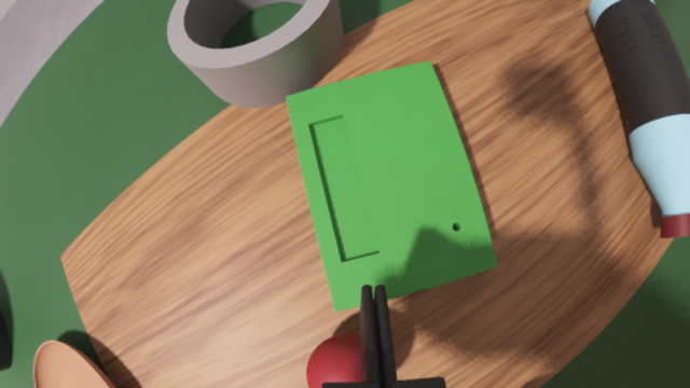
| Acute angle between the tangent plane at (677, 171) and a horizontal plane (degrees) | 54 degrees |
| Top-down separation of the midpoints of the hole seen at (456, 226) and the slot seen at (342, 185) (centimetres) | 6 centimeters |
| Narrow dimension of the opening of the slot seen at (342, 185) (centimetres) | 2 centimeters |
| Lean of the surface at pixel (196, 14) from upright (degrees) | 0 degrees |
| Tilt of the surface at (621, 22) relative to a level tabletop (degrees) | 65 degrees |
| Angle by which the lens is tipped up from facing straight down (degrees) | 11 degrees |
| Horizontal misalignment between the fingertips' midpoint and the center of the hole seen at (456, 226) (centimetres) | 5 centimeters |
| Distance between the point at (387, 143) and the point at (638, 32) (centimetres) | 18 centimeters |
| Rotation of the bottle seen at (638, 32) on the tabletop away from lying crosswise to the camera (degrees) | 90 degrees |
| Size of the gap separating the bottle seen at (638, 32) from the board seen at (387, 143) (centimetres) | 12 centimeters |
